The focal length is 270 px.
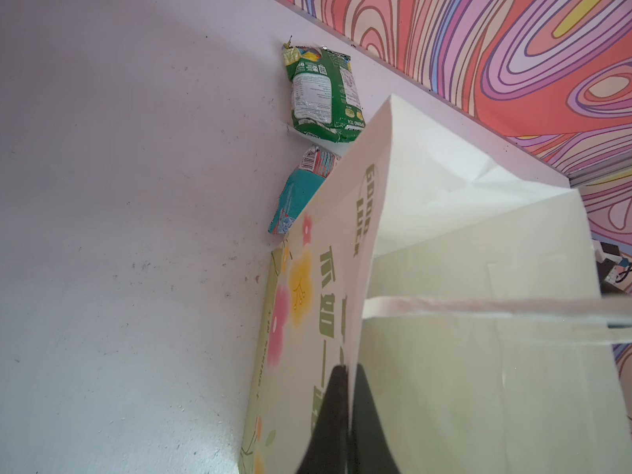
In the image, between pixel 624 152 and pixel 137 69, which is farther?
pixel 624 152

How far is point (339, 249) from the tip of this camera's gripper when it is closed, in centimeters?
4.7

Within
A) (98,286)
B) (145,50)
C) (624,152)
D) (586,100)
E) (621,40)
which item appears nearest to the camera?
(98,286)

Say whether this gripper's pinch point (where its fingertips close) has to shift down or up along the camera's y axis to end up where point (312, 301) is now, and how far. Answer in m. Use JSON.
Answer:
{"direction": "up", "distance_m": 0.018}

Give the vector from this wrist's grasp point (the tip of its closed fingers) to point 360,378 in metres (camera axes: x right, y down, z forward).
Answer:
(0.005, -0.006, -0.011)

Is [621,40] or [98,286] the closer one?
[98,286]

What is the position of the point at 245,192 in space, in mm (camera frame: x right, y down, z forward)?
(-84, -52, 335)

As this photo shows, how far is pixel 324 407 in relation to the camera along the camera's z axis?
7.4 centimetres

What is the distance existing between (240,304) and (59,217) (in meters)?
0.179

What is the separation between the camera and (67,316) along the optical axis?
25.4 centimetres

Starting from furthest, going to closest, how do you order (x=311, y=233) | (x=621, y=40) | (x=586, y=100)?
(x=586, y=100) → (x=621, y=40) → (x=311, y=233)

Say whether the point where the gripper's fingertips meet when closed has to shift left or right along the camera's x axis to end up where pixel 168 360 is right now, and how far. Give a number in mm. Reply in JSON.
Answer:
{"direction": "left", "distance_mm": 149}

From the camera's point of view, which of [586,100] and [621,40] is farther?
[586,100]

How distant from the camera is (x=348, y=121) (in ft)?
1.264

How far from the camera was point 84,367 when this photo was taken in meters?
0.251

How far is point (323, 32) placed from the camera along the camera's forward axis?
1.466ft

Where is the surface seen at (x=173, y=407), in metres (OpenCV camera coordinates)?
(-0.131, 0.150, 0.265)

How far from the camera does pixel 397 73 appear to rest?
51.9 centimetres

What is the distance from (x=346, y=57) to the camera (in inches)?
16.75

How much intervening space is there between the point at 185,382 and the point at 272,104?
0.330 metres

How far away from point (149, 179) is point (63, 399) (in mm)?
195

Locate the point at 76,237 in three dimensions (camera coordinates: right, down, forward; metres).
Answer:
(-0.220, 0.000, 0.268)

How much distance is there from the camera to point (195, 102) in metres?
0.338

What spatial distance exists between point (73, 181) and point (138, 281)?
108 millimetres

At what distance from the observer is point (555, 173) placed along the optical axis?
67.0cm

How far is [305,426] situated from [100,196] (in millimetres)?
288

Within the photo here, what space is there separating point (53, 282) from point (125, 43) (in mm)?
255
